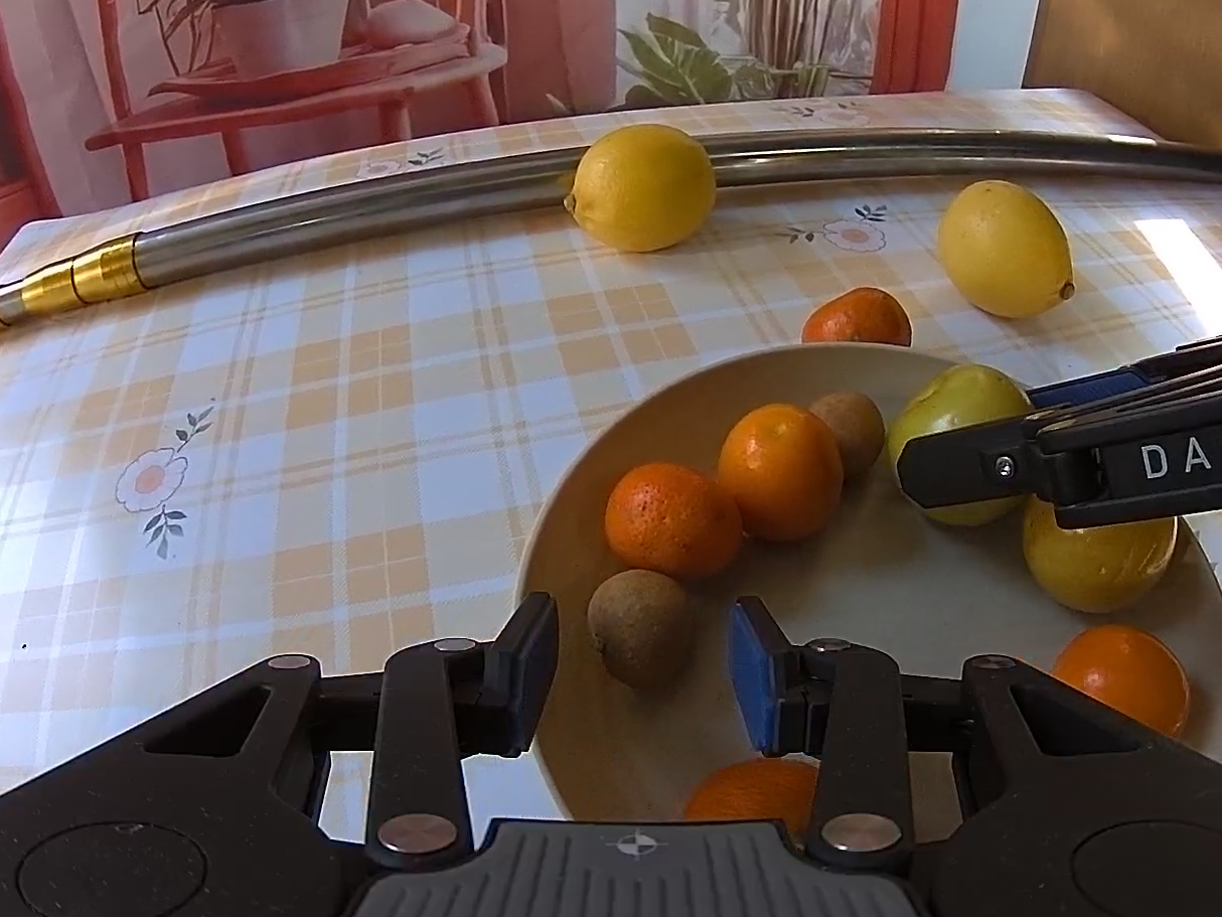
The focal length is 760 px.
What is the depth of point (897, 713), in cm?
8.2
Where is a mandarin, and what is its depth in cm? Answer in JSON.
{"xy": [1124, 667], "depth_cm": 15.0}
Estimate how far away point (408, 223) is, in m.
0.34
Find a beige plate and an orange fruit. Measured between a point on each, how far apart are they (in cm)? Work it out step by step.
Beige plate: pixel (906, 586), depth ~ 20.2 cm
Orange fruit: pixel (778, 472), depth ~ 19.1 cm
Difference in the image plane ~ 5.3 cm
Depth difference = 20.2 - 19.1 = 1.1 cm
Distance = sqrt(difference in the image plane**2 + depth difference**2) = sqrt(5.3**2 + 1.1**2) = 5.4 cm
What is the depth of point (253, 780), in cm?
6.3
